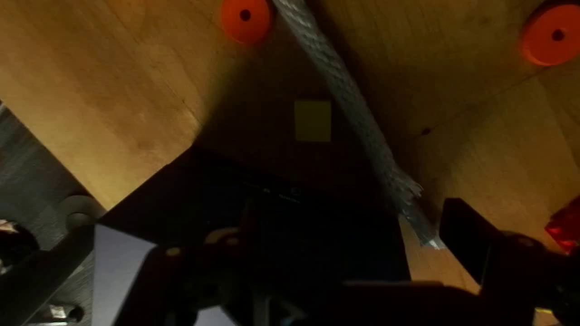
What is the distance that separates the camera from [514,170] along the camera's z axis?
0.245 meters

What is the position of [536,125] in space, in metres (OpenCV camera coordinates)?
(0.169, -0.027, 0.230)

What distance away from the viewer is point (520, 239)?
4.54 inches

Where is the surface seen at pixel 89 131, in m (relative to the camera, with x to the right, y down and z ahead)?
(-0.182, -0.030, 0.300)

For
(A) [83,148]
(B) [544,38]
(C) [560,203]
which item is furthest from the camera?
(A) [83,148]

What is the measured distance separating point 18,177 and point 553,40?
6.205ft

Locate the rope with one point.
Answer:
(349, 95)

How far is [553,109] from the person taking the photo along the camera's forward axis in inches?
8.81

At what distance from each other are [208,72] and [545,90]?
236 millimetres

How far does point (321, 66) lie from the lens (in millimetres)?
225

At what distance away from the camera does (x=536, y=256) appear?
0.108 m

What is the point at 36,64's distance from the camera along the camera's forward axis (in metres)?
0.281

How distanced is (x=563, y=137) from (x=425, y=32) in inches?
4.80

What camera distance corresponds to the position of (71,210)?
1.509 meters

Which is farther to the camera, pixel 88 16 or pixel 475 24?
pixel 88 16

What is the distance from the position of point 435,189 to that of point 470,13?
0.125 m

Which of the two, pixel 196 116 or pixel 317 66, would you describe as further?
pixel 196 116

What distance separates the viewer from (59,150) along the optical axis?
31.4cm
